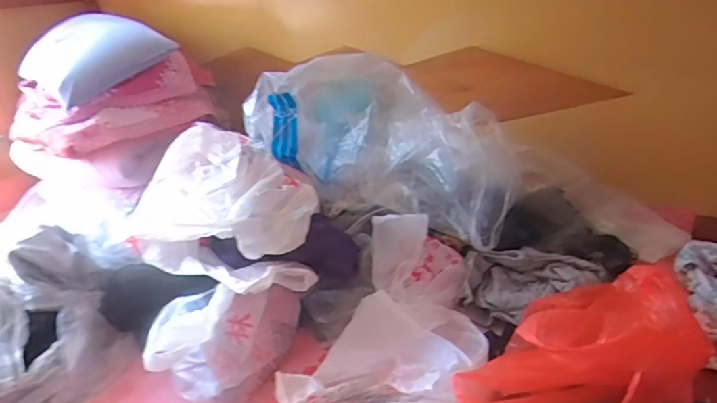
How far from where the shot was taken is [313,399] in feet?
2.479

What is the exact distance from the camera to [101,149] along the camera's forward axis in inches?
50.55

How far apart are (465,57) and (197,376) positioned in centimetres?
90.7

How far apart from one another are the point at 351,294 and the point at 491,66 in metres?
0.659

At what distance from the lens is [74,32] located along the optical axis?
1472 mm

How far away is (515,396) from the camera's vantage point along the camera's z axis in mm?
694

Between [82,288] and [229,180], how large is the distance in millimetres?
383

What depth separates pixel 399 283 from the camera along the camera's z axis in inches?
37.03

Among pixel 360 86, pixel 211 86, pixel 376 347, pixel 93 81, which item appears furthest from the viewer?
pixel 211 86

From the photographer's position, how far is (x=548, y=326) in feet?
2.483

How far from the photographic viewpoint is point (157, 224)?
2.864ft

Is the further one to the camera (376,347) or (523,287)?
(523,287)

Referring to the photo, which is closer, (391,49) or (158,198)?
(158,198)

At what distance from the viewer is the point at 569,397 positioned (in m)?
0.685

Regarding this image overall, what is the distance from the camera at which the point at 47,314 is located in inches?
35.23

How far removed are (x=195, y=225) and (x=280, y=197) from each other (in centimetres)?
15.1

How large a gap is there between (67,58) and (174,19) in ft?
1.657

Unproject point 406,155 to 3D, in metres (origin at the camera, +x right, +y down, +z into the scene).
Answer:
(0.097, -0.092, 1.001)

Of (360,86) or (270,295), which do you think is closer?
(270,295)

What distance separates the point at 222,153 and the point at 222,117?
702mm

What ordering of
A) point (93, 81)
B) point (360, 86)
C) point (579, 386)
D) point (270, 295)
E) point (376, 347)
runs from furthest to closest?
point (93, 81) > point (360, 86) > point (270, 295) > point (376, 347) > point (579, 386)

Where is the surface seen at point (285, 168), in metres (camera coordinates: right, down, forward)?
(-0.142, -0.064, 0.968)

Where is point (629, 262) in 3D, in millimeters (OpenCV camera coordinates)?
(569, 127, 1047)
